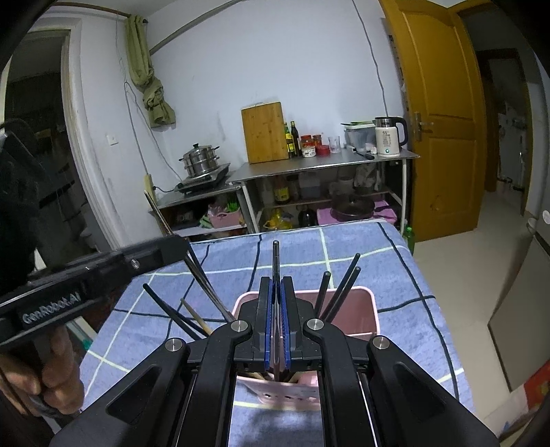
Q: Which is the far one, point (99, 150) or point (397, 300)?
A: point (99, 150)
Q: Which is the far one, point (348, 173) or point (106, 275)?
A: point (348, 173)
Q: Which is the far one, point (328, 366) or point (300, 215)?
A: point (300, 215)
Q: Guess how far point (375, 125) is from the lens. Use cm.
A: 102.0 cm
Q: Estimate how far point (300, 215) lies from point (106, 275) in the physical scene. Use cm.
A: 162.8 cm
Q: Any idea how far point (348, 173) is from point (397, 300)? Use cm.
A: 133.1 cm
